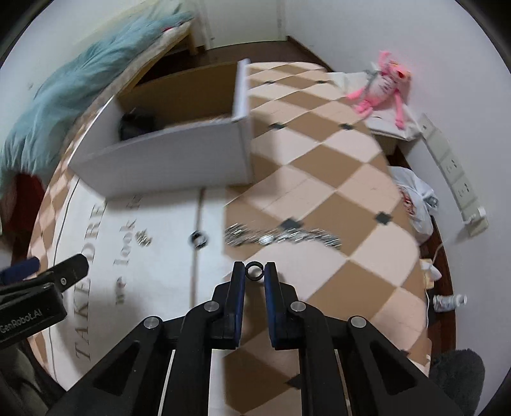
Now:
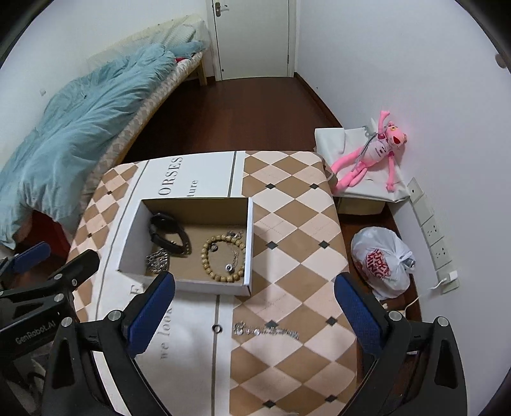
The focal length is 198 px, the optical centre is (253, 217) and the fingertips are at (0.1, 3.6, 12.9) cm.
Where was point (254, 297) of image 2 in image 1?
[258, 185]
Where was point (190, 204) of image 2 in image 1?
[168, 86]
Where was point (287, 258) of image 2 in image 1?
[300, 138]
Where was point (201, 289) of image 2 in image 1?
[173, 168]
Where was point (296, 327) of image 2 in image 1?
[332, 227]
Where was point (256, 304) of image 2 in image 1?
[262, 194]
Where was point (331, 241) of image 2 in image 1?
[355, 124]
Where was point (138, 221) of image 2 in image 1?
[105, 117]
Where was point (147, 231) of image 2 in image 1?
[117, 131]
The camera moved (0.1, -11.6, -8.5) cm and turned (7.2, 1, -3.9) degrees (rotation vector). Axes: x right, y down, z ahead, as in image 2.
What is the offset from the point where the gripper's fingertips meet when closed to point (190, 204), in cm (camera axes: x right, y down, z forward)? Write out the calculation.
Same point in image 1: (168, 86)
Lens distortion: too large to triangulate
Depth by eye ≈ 27.9 cm
Right of the camera ≈ -9.3 cm
Down from the camera ≈ -2.0 cm
Offset = (right, down, depth) − fingertips = (-9.3, -2.0, 27.9) − (0.1, 3.6, 12.9) = (-9.4, -5.6, 15.0) cm
Between the fingers? no
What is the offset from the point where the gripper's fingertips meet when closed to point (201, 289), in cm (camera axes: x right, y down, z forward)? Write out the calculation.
Same point in image 1: (173, 168)
Lens distortion: too large to triangulate
Depth by eye ≈ 23.6 cm
Right of the camera ≈ -6.7 cm
Down from the camera ≈ 9.2 cm
Offset = (right, down, depth) − fingertips = (-6.7, 9.2, 23.6) − (0.1, 3.6, 12.9) = (-6.8, 5.6, 10.7) cm
Between the fingers? no
